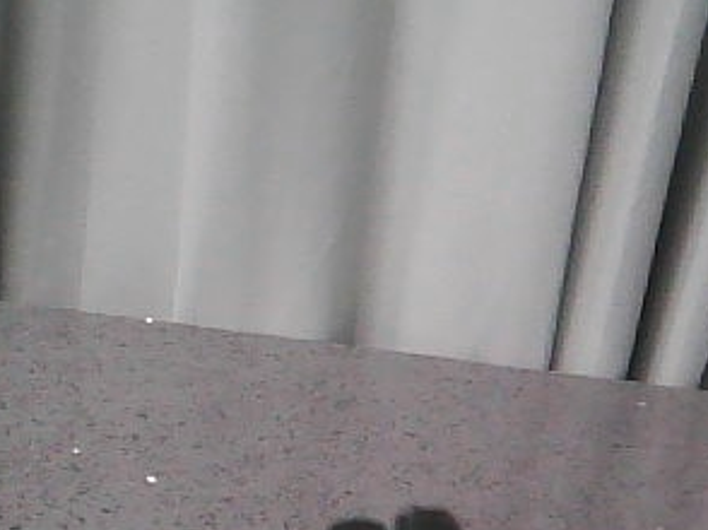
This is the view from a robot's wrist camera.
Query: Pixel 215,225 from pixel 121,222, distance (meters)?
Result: 0.062 meters
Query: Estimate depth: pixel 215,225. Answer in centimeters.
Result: 69.1 centimeters
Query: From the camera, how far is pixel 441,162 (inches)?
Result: 27.0 inches
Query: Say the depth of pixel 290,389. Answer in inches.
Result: 25.9 inches
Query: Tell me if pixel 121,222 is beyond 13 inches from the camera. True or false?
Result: true
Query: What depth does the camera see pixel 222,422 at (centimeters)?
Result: 61.8 centimeters
